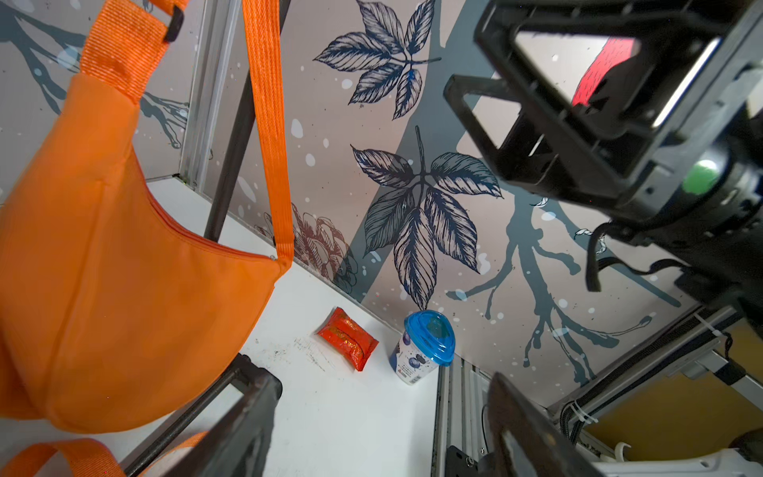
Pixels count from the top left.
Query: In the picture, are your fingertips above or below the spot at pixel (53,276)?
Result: below
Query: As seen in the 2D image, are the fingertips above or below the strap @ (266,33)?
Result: below
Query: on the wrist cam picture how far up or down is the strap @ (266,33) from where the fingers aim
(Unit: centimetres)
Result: up: 11.7 cm
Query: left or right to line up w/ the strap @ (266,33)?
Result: left
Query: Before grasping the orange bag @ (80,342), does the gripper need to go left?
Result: yes
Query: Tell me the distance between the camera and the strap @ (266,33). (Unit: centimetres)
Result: roughly 17.1 cm
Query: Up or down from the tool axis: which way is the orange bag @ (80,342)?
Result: down
